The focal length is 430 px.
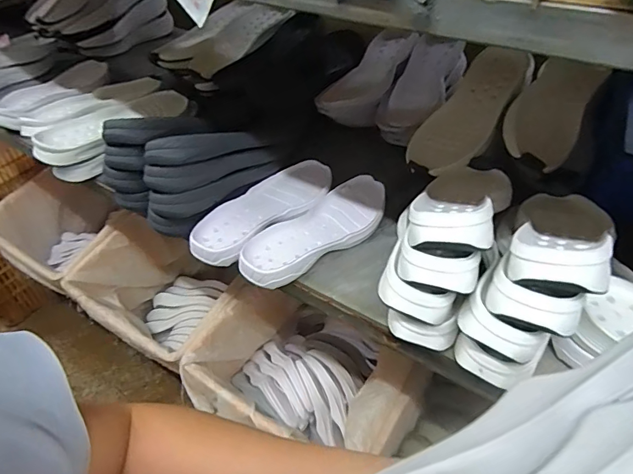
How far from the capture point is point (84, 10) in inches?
46.41

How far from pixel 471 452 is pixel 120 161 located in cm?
63.2

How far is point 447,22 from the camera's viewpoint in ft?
0.936

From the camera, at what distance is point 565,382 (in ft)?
0.681

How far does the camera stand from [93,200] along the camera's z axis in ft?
5.235

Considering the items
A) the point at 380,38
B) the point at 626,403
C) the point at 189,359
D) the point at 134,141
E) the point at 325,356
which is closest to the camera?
the point at 626,403

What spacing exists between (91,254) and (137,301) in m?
0.271

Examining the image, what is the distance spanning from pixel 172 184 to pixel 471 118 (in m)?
0.468

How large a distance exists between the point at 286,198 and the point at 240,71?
37.7cm

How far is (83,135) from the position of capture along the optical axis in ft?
2.661

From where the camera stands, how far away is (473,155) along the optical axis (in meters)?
0.645

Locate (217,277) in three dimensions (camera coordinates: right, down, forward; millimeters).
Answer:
(-358, 146, 1553)

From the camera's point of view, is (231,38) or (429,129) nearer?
(429,129)

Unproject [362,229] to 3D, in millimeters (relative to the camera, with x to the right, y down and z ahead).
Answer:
(70, -11, 652)

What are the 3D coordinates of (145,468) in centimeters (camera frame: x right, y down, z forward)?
(-11.8, 16.0, 29.8)

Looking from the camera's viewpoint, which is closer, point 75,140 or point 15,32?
point 75,140

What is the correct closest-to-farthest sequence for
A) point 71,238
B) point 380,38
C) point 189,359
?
point 380,38 < point 189,359 < point 71,238

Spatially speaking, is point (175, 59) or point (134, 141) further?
point (175, 59)

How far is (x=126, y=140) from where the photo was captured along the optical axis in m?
0.627

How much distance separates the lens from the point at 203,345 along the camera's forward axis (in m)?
1.024

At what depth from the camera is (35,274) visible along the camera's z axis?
136.5cm

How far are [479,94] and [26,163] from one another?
1.597 meters

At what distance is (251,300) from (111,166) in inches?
22.20
